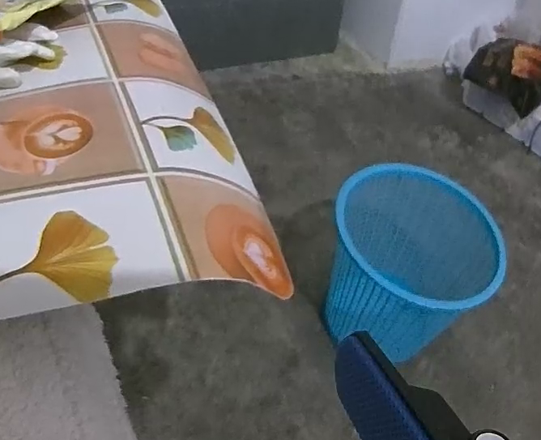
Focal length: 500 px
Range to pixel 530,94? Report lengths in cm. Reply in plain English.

The distance from the camera to pixel 530,94 is 116.5 centimeters.

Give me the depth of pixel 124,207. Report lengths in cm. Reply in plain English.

In camera coordinates, pixel 124,207 has a depth of 21.3 centimeters.

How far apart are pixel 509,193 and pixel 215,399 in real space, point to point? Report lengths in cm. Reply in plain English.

Between pixel 509,193 and pixel 215,399, the distance is 86.0 centimeters.

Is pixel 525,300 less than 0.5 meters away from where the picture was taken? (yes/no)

no

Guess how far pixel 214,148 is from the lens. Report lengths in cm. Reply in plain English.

The range from the camera to pixel 214,148 is 26.9 centimeters.

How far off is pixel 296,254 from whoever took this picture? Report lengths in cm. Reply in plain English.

Pixel 296,254 sits 88.2 centimeters from the camera.

